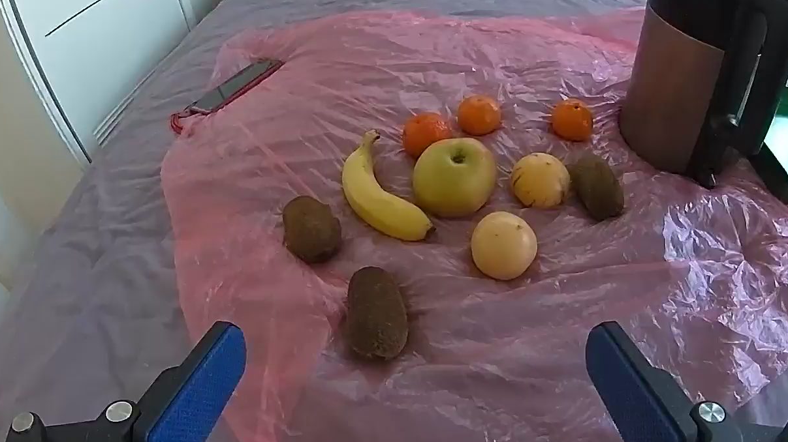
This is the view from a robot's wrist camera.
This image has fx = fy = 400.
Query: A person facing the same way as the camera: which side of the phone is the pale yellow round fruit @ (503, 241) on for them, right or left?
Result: right
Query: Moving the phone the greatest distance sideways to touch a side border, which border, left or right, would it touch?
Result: right
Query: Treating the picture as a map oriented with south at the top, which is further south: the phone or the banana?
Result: the phone
